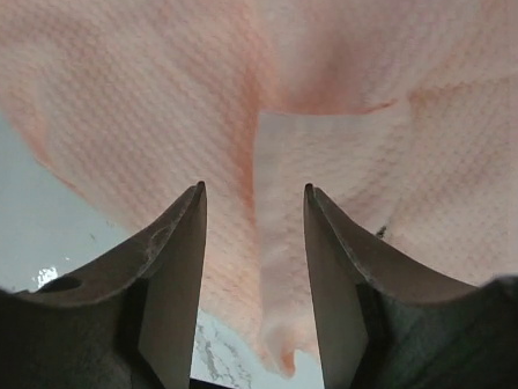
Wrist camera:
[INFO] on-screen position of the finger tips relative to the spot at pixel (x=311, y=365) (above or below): Above.
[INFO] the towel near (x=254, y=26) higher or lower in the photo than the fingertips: Higher.
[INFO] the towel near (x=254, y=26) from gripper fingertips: 77 mm.
